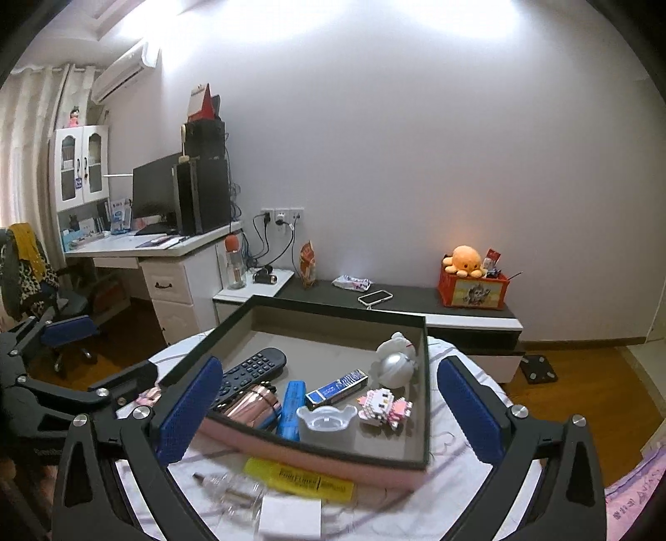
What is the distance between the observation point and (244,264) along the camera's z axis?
54.11 inches

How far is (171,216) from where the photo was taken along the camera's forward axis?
1.308 meters

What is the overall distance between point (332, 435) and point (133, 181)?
1.830 metres

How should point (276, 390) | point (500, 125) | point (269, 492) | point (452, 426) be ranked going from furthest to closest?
point (500, 125), point (276, 390), point (452, 426), point (269, 492)

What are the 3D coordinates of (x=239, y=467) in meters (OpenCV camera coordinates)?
(-0.085, 0.176, 0.190)

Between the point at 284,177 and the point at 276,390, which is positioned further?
the point at 284,177

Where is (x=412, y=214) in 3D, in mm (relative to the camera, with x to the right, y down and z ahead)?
(405, -337, 1161)

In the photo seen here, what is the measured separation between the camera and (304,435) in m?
0.195

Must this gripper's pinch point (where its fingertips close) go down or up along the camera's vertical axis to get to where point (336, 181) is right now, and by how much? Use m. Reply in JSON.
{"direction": "up", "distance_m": 0.535}

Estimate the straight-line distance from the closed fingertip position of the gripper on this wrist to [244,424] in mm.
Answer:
124

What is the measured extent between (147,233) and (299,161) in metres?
0.988

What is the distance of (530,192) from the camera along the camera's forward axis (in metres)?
0.958

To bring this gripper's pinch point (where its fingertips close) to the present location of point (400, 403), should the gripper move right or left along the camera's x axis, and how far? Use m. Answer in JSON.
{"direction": "right", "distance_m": 0.075}

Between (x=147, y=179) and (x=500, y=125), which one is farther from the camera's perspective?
(x=147, y=179)

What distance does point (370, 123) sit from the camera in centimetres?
102.5

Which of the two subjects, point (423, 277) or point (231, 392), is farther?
point (423, 277)

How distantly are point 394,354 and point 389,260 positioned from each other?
1.036m

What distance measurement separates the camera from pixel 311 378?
0.313 metres

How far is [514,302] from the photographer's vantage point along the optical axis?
47.40 inches

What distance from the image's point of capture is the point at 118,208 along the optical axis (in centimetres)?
147.6

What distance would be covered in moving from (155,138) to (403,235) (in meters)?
1.718

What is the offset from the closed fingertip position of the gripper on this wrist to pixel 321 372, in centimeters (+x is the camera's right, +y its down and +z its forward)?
(-1.0, 7.8, 19.4)

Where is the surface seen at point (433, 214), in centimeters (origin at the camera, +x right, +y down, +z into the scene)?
(50.8, -33.8, 113.9)

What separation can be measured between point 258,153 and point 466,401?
1387 mm

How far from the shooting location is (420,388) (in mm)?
262

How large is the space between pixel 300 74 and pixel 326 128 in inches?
13.98

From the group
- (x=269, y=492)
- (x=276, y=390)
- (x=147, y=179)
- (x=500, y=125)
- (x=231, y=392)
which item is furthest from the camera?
(x=147, y=179)
